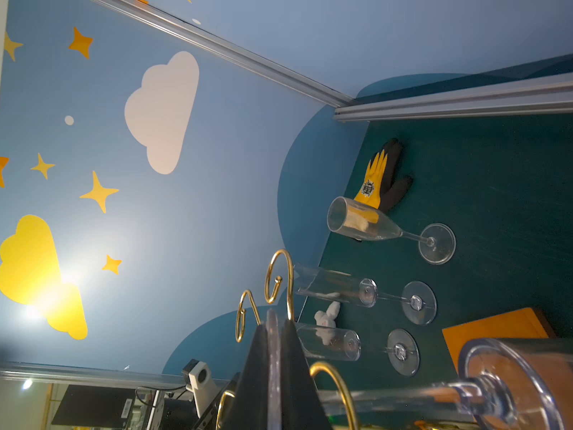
- measured depth of pixel 189,196 (cm): 71
- depth diff pixel 101,406 - pixel 376,159 (cm): 24
- camera range to pixel 249,409 (cm): 6
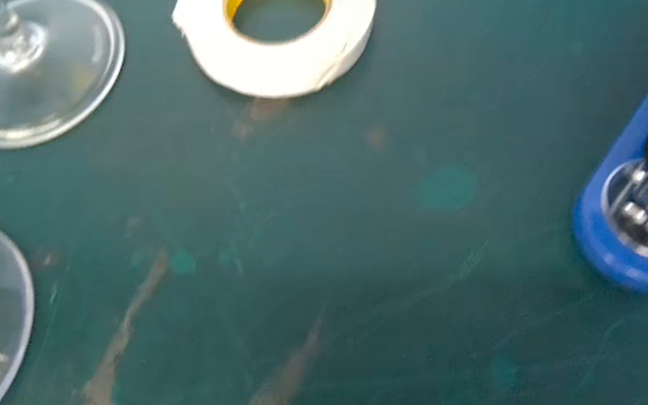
- measured depth of pixel 503,330 (cm): 15
- camera range to pixel 171,248 (cm): 17
